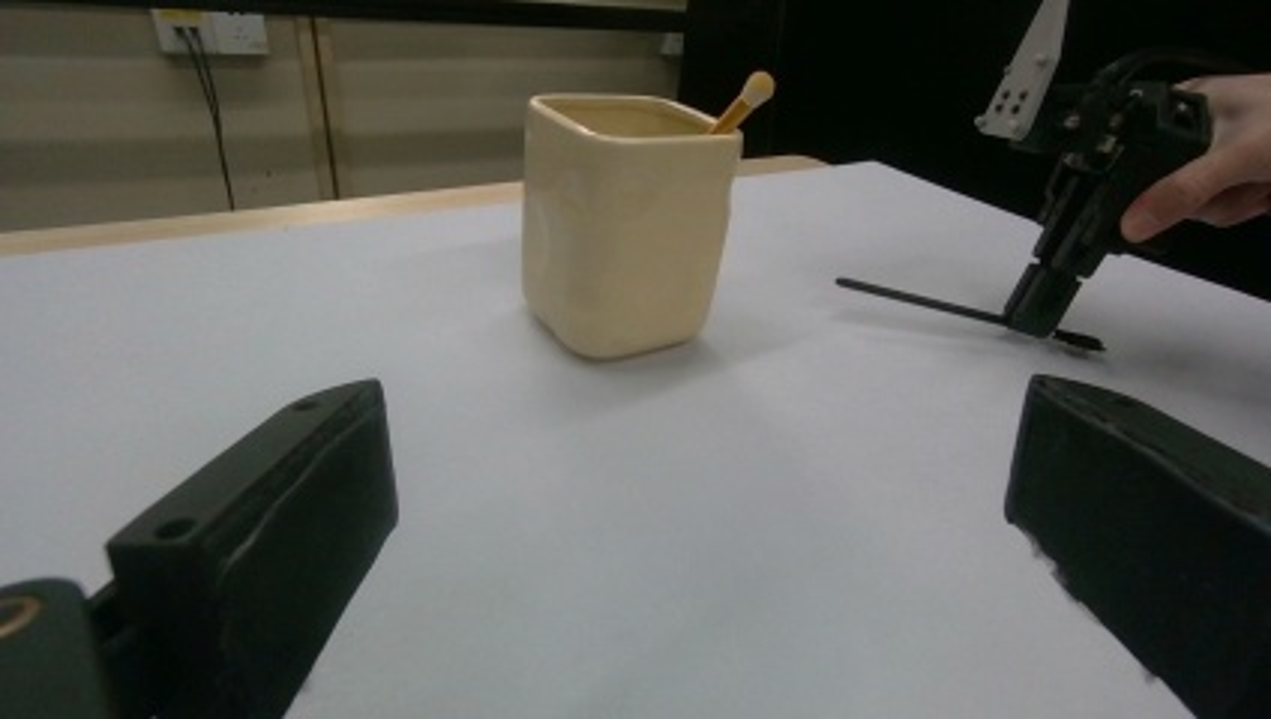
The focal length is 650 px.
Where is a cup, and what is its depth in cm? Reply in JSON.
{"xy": [628, 169], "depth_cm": 26.3}
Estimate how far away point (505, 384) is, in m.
0.296
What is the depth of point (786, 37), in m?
1.441
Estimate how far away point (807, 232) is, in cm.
50.9
